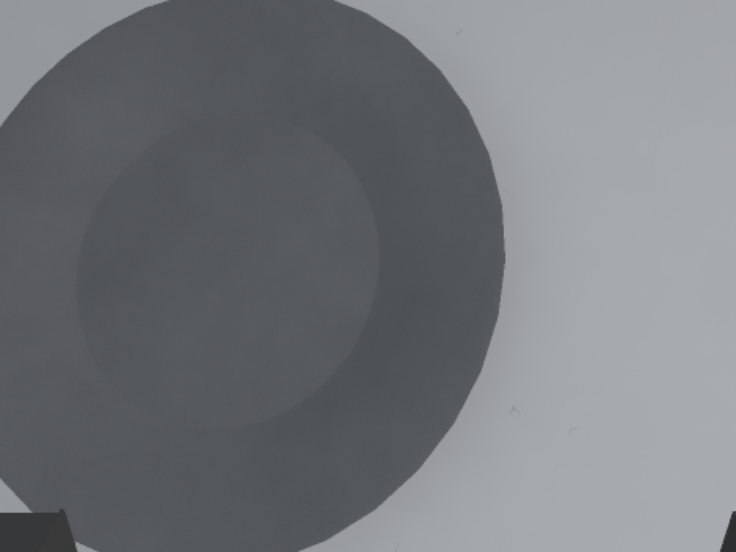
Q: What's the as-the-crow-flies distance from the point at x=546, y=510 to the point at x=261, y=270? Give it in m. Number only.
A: 0.136
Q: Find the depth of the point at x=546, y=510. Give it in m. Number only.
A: 0.233
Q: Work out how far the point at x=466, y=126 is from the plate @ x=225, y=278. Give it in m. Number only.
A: 0.109
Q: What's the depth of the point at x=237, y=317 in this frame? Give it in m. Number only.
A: 0.269
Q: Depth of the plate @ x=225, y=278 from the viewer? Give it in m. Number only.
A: 0.274
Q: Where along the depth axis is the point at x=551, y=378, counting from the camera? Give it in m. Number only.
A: 0.242
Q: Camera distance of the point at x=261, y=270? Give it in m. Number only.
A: 0.271
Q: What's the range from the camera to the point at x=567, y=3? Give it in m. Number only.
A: 0.270
